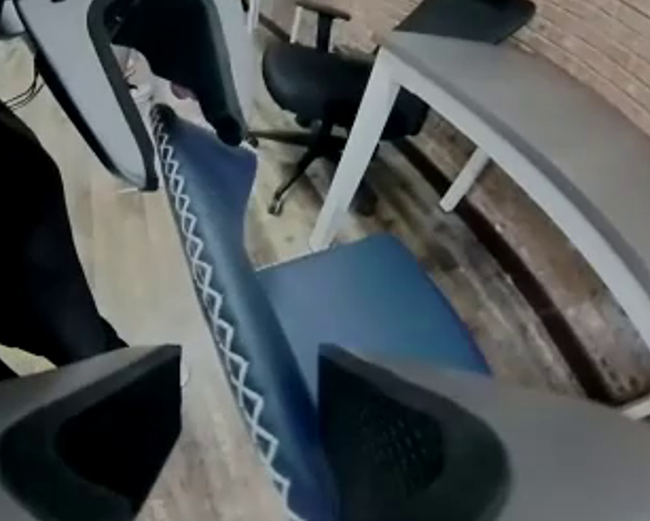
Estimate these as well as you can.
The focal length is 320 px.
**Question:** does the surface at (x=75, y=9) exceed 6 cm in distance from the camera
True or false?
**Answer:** True.

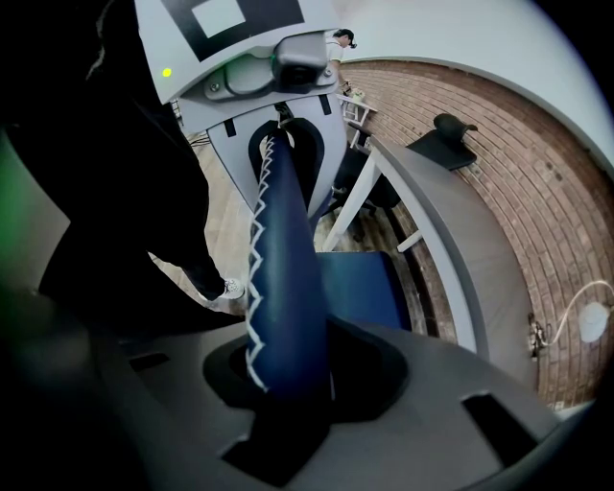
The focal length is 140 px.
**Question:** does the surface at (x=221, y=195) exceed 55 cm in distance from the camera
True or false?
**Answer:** True.

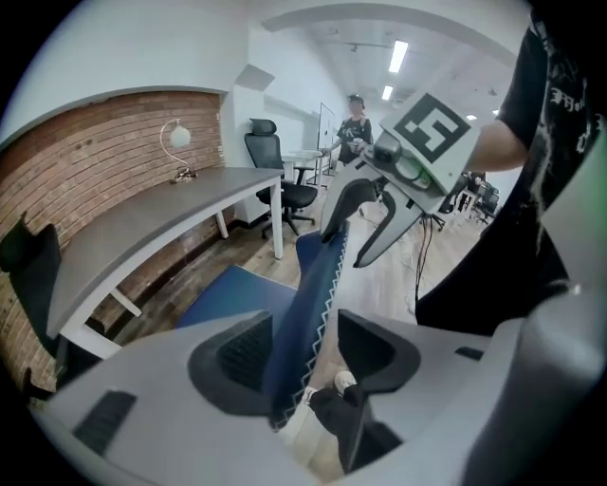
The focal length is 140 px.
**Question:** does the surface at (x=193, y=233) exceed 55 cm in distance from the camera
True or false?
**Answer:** True.

